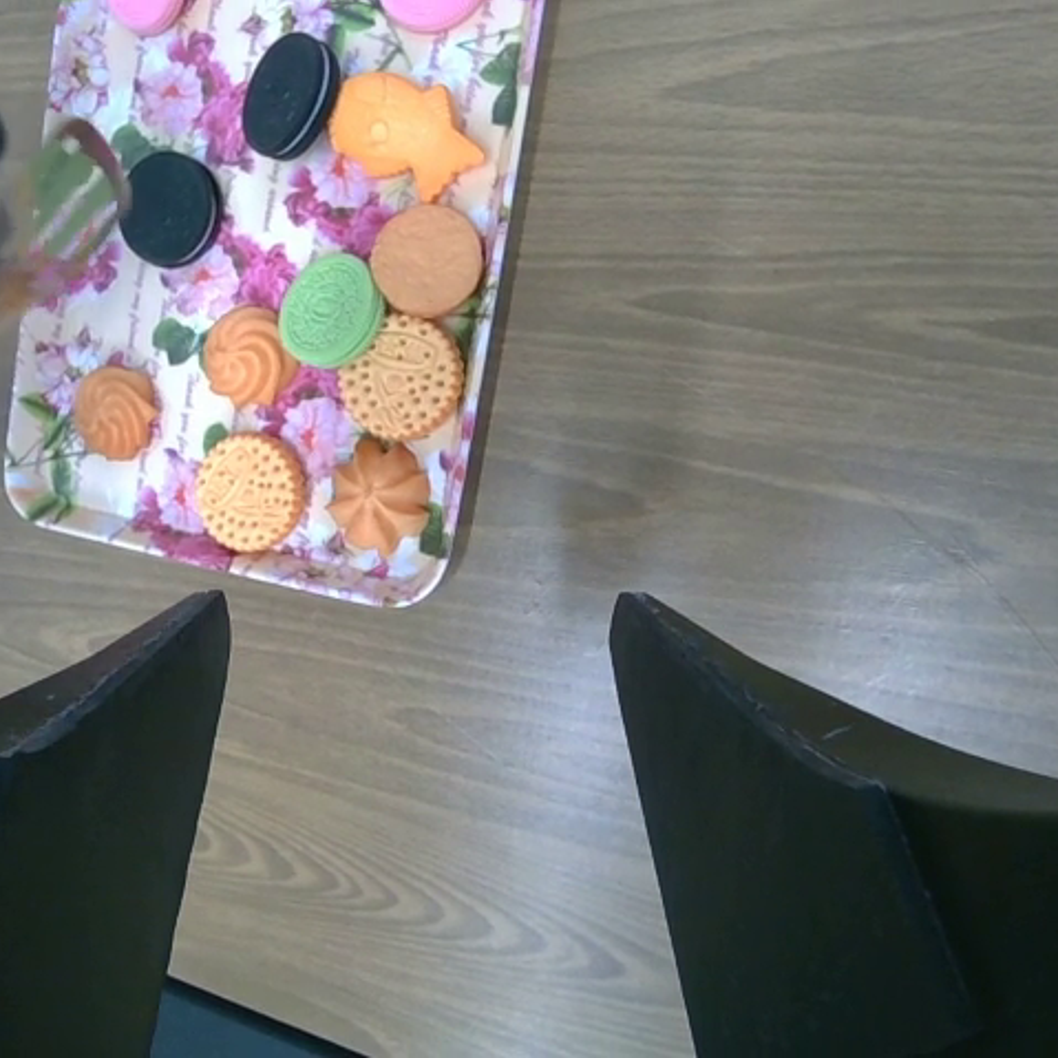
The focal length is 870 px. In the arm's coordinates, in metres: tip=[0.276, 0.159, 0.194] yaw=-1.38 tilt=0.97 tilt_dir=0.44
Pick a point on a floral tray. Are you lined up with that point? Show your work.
Floral tray: at (173, 87)
Where the gripper would land if lowered straight down: (586, 593)
Offset right in the picture ≈ -0.167 m
Offset up in the picture ≈ 0.215 m
Picture right, in the arm's axes = (cos(yaw), sin(yaw)) = (cos(-1.38), sin(-1.38)) = (0.190, -0.982)
Picture up, in the arm's axes = (-sin(yaw), cos(yaw)) = (0.982, 0.190)
Move = offset right * picture right + offset up * picture up = -0.167 * (0.190, -0.982) + 0.215 * (0.982, 0.190) = (0.179, 0.205) m
Goal = tip + move = (0.276, 0.159) + (0.179, 0.205) = (0.455, 0.364) m
Length of the move = sqrt(0.179^2 + 0.205^2) = 0.272 m
Lined up (within 0.02 m)? 0.272 >= 0.02, so no
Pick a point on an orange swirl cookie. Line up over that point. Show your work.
Orange swirl cookie: at (252, 367)
Where the gripper would land if lowered straight down: (586, 593)
Offset right in the picture ≈ -0.126 m
Offset up in the picture ≈ 0.090 m
Picture right, in the arm's axes = (cos(yaw), sin(yaw)) = (cos(-1.38), sin(-1.38)) = (0.190, -0.982)
Picture up, in the arm's axes = (-sin(yaw), cos(yaw)) = (0.982, 0.190)
Move = offset right * picture right + offset up * picture up = -0.126 * (0.190, -0.982) + 0.090 * (0.982, 0.190) = (0.064, 0.141) m
Goal = tip + move = (0.276, 0.159) + (0.064, 0.141) = (0.340, 0.300) m
Length of the move = sqrt(0.064^2 + 0.141^2) = 0.155 m
Lined up already (within 0.02 m)? 0.155 >= 0.02, so no
